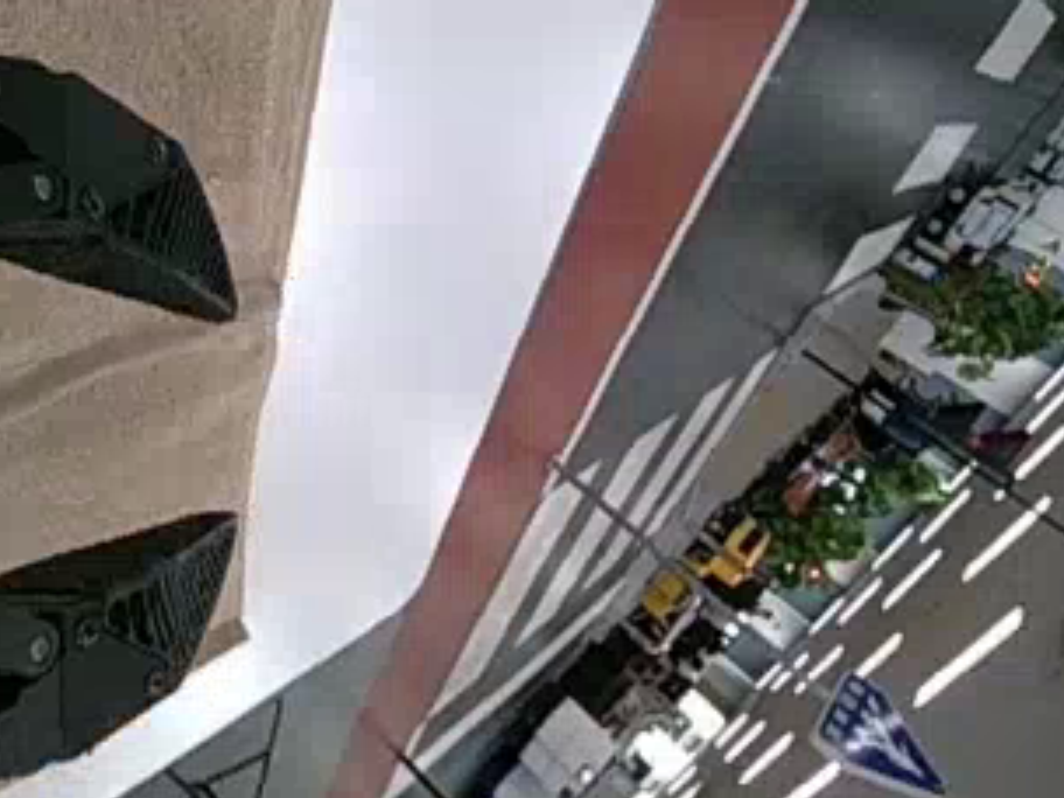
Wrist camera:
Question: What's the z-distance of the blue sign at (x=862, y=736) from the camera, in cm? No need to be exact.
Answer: 277

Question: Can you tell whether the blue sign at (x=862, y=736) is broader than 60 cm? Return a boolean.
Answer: false

